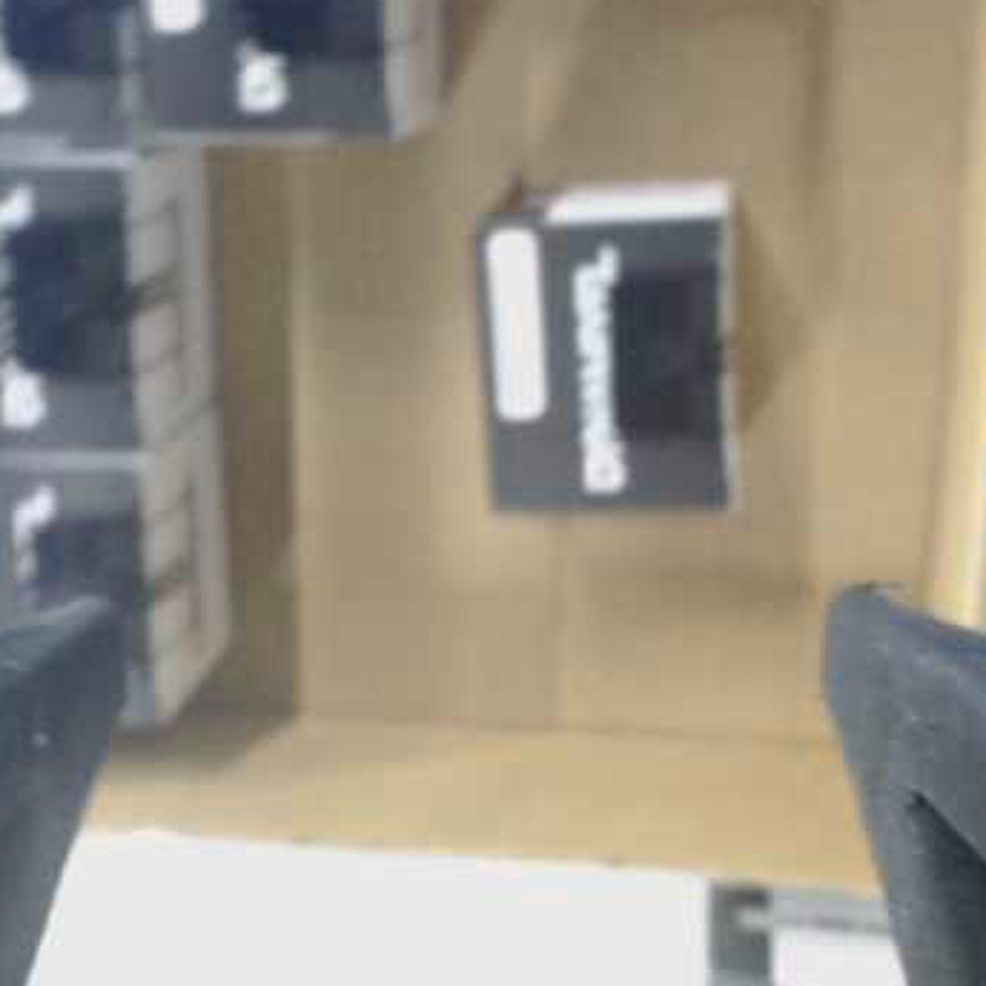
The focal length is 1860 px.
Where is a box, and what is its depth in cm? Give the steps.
Pixel: (606, 279)
Edges: (604, 187), (611, 505)
Size in pixels = √((611 - 604)² + (505 - 187)²) = 318 px
Real size ≈ 6.6 cm
Distance from the camera = focal length · real size / size in pixels = 1860 · 6.6 / 318 = 38.6 cm
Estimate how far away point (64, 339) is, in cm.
37.6
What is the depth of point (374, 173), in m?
0.410
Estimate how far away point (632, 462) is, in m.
0.367
